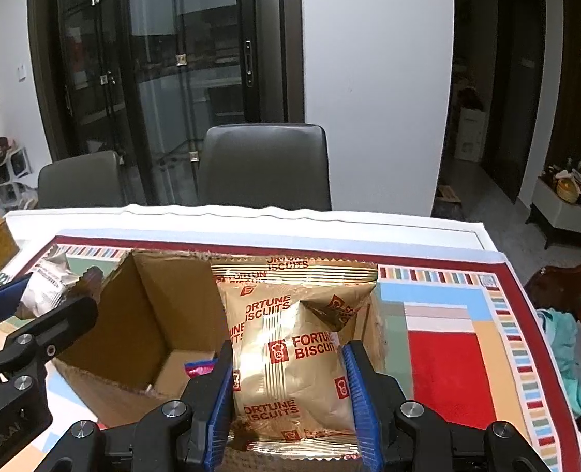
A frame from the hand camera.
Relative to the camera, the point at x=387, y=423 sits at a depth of 6.8 cm.
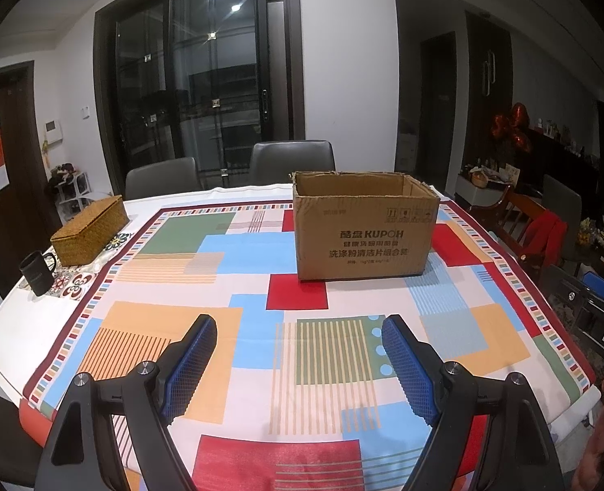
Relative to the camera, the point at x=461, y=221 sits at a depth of 60.9 cm.
